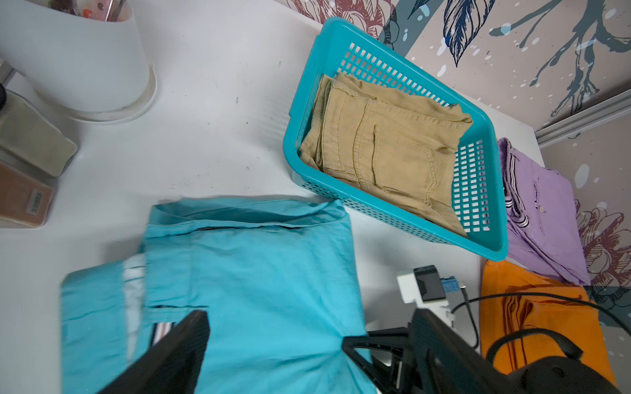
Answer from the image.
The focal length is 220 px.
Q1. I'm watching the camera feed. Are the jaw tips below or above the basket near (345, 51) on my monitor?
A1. The jaw tips appear below the basket near (345, 51) in the image.

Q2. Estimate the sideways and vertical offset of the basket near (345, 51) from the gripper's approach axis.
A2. Go 5.5cm right and 11.9cm up.

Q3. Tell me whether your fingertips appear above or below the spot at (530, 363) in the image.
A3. The fingertips appear above the spot at (530, 363) in the image.

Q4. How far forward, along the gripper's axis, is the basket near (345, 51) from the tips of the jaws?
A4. 36.2cm or so.

